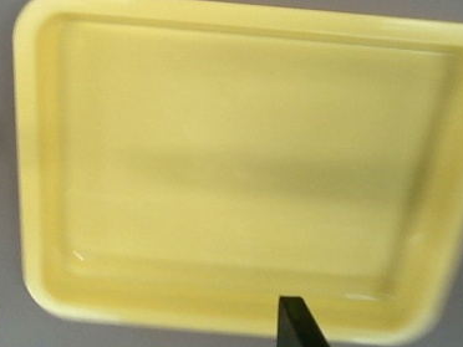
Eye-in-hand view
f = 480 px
[request] Measure the gap from the fingertips to the yellow tray at column 227, row 157. [cm] Format: JSON
[reply] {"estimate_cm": 22.0}
